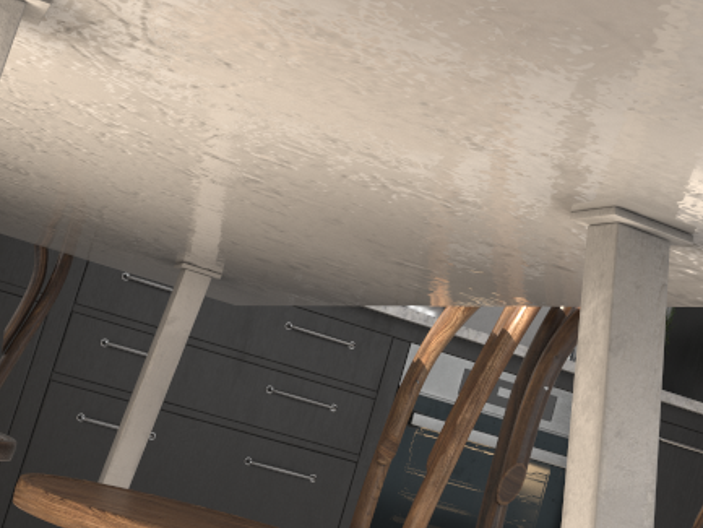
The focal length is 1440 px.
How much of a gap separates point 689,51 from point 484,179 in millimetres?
338

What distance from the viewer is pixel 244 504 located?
12.0 ft

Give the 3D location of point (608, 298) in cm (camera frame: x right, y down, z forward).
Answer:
(14, 2, 80)

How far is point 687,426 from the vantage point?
13.3 feet

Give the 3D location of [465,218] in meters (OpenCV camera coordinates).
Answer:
(0.08, -0.03, 1.00)

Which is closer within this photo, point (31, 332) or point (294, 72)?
point (294, 72)

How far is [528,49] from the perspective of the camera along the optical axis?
0.57m

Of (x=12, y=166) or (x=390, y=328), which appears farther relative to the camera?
(x=390, y=328)

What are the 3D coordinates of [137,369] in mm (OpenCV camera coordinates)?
(-516, 257, 3599)

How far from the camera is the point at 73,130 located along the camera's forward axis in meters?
1.12

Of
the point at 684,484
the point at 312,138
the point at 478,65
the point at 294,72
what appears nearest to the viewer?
the point at 478,65

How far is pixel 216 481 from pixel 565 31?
3206mm

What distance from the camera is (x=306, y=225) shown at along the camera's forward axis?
4.14 ft

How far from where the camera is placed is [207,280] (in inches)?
78.6

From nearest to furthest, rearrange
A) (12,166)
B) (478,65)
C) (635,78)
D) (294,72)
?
(635,78) → (478,65) → (294,72) → (12,166)

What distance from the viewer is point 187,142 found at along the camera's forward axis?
102cm

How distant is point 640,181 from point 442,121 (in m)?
0.11

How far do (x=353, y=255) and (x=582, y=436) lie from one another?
621mm

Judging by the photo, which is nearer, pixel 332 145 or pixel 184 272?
pixel 332 145

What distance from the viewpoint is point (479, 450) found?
387 centimetres

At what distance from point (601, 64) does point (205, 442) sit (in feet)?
10.4

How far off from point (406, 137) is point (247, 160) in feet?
0.81

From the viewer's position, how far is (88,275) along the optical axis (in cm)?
357
